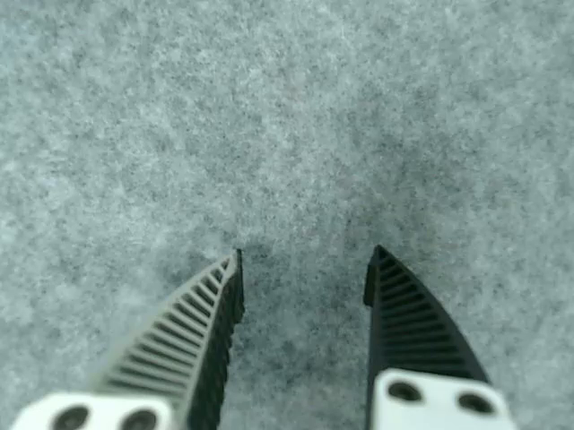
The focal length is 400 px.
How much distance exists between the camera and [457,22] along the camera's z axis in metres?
0.13

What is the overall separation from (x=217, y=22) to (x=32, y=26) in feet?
0.15

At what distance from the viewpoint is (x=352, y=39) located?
119 millimetres

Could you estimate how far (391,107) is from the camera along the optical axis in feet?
0.40

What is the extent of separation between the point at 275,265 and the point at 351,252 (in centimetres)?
2.4

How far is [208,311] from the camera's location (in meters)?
0.10

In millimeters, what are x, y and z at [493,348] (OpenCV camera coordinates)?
(70, 43, 136)

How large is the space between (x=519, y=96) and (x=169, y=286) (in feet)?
0.41

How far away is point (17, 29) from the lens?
0.336ft

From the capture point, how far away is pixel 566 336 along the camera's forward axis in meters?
0.14

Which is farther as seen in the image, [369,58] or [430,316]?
[369,58]

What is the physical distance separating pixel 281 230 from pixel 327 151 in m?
0.03

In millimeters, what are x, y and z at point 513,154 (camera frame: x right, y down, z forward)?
(74, -21, 132)

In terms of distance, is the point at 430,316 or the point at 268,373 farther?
the point at 268,373

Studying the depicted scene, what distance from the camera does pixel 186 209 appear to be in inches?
4.49

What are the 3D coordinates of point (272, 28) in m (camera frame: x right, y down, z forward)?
(-0.004, -0.054, 0.114)

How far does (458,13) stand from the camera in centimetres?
12.6

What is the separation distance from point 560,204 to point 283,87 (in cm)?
10.1

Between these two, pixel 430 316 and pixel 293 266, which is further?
pixel 293 266

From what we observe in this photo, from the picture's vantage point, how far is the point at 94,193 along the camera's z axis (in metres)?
0.11

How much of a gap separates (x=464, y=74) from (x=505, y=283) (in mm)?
69
